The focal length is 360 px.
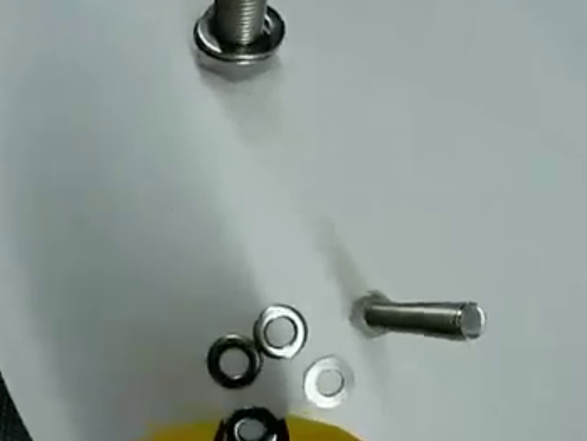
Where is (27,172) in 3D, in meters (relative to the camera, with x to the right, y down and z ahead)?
(-0.108, -0.024, 0.117)

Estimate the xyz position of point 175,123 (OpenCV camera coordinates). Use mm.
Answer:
(-46, -40, 134)

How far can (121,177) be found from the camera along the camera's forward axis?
125 mm

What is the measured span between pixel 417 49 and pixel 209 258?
15.3cm

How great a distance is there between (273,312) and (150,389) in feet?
0.175

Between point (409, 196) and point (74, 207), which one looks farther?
point (409, 196)

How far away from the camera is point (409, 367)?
131 millimetres

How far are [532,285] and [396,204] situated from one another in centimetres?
9.2

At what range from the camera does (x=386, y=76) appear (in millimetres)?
160

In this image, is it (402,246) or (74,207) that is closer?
(74,207)

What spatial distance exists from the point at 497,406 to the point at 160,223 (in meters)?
0.175

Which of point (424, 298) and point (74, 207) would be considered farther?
point (424, 298)

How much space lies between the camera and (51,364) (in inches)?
4.04

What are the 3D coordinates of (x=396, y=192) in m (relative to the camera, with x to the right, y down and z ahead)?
(0.043, -0.012, 0.146)

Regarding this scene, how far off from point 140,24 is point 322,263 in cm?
13.9

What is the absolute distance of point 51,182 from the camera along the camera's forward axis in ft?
0.387

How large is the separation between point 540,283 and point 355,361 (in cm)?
11.7

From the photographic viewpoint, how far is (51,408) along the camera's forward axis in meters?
0.098

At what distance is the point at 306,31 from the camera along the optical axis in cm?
15.7

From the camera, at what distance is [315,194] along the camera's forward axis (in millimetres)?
138

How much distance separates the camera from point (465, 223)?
0.497 feet
